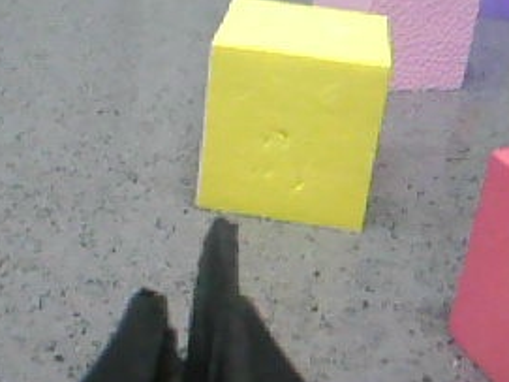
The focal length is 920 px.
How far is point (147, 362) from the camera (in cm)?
10.2
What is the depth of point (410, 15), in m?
0.444
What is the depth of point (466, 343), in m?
0.265
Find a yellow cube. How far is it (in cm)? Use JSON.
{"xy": [297, 70], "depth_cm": 30.5}
